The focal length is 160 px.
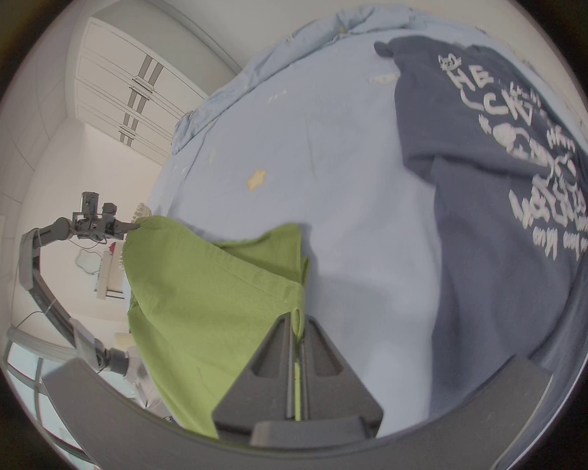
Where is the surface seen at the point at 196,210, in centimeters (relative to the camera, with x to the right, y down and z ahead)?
(-18.8, -4.7, 27.6)

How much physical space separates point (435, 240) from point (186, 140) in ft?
3.269

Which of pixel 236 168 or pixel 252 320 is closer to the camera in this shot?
pixel 252 320

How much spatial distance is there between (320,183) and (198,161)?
0.419 m

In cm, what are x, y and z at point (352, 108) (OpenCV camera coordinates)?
(7.3, -15.6, 15.6)

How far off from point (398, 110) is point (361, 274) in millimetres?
168

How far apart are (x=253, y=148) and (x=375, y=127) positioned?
186 millimetres

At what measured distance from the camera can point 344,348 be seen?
91mm

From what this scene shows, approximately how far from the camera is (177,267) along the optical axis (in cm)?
19.6

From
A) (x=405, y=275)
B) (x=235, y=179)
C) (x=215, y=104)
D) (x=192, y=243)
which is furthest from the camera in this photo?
(x=215, y=104)

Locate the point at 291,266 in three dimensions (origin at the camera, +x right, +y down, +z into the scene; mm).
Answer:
(-1, 24, 121)

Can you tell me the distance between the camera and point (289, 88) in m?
0.264

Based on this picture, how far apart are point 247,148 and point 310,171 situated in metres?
0.157

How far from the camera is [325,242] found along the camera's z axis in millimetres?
124

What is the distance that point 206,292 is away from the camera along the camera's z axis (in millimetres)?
156

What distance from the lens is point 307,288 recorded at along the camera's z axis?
118 mm

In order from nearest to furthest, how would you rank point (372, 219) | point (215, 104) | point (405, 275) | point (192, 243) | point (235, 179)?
point (405, 275) → point (372, 219) → point (192, 243) → point (235, 179) → point (215, 104)

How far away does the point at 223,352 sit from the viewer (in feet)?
0.396

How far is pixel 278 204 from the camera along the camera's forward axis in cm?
16.4

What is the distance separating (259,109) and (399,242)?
38.2 centimetres

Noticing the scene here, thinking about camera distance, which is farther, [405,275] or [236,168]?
[236,168]

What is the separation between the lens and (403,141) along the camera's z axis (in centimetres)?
10.5
